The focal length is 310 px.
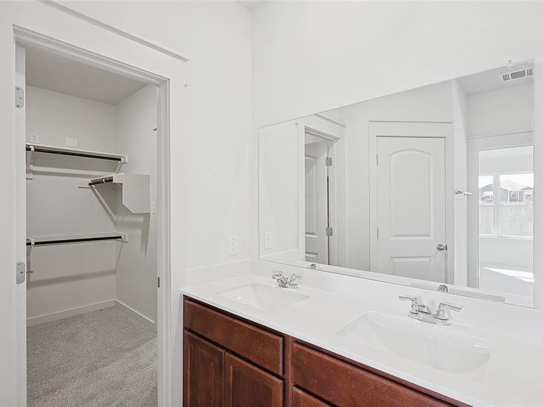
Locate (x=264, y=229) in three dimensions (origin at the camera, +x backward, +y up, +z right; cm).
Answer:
(-208, -18, -5)

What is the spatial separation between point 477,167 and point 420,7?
77 cm

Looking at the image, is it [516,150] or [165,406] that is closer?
[516,150]

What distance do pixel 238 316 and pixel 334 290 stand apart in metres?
0.55

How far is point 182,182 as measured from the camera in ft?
5.72

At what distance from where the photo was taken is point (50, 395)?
2123 mm

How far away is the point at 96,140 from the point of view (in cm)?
377

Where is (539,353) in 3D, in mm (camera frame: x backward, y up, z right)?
(-993, -492, 882)

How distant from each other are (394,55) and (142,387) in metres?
2.63

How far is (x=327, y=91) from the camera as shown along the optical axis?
68.3 inches

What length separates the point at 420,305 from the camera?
127 centimetres

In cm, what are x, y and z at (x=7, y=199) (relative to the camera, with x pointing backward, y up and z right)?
(-120, 1, -100)

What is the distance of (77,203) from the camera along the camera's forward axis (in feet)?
12.1

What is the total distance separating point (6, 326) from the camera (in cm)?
120

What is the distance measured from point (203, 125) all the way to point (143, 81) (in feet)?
1.28

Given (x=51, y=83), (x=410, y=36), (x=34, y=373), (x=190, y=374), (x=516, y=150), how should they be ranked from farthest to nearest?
1. (x=51, y=83)
2. (x=34, y=373)
3. (x=190, y=374)
4. (x=410, y=36)
5. (x=516, y=150)

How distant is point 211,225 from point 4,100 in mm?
1089

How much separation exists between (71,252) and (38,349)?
114cm

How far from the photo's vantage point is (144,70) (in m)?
1.60

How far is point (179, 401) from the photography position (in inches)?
68.9

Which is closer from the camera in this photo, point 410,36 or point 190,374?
point 410,36

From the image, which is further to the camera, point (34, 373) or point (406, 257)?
point (34, 373)

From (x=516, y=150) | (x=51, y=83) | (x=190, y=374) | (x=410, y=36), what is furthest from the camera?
(x=51, y=83)
